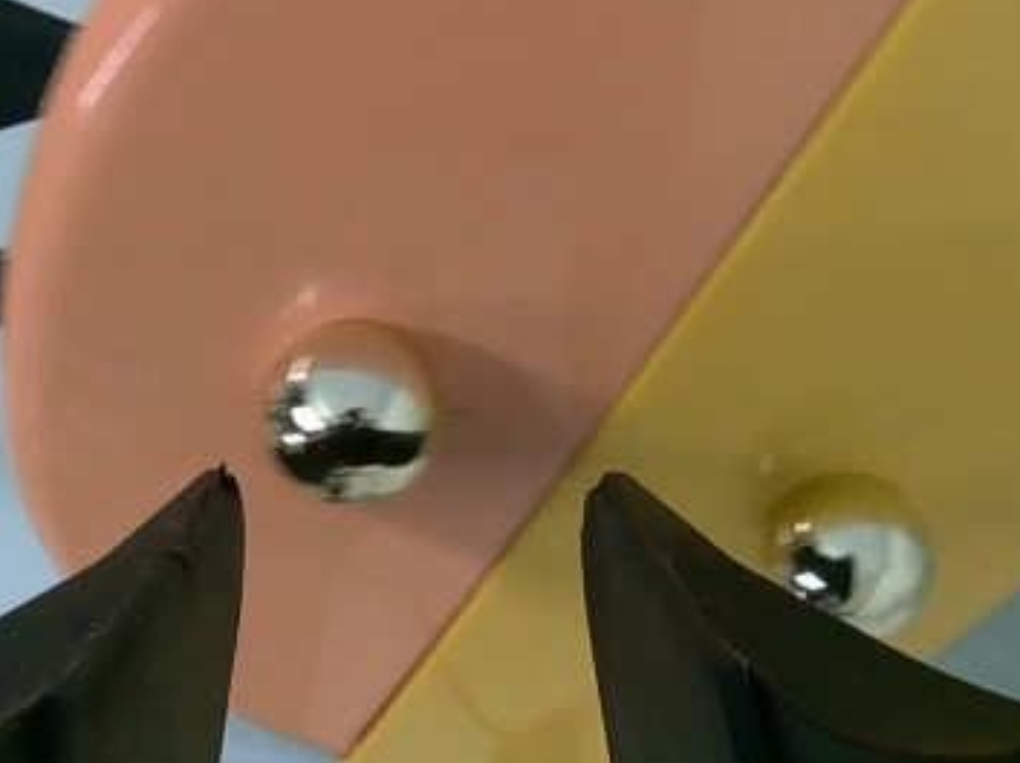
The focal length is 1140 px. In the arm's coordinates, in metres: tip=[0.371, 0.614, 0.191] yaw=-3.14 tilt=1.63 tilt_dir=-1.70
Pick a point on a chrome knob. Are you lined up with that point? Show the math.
Chrome knob: pixel (351, 411)
Going straight down, the gripper lands at: (940, 633)
Error right in the image ≈ 0.013 m, ignoring height (the point only appears left of the landing spot because of the viewpoint)
Error up in the image ≈ -0.001 m
Image right, in the arm's axes = (cos(yaw), sin(yaw)) = (cos(-3.14), sin(-3.14)) = (-1.000, -0.002)
Image up, in the arm's axes = (-sin(yaw), cos(yaw)) = (0.002, -1.000)
Move = error right × image right + error up × image up = 0.013 × (-1.000, -0.002) + (-0.001) × (0.002, -1.000) = (-0.013, 0.001) m
New position = tip + move = (0.371, 0.614) + (-0.013, 0.001) = (0.358, 0.615) m
Distance to move = √((-0.013)² + 0.001²) = 0.013 m
Lined up (within 0.02 m)? 0.013 < 0.02, so yes
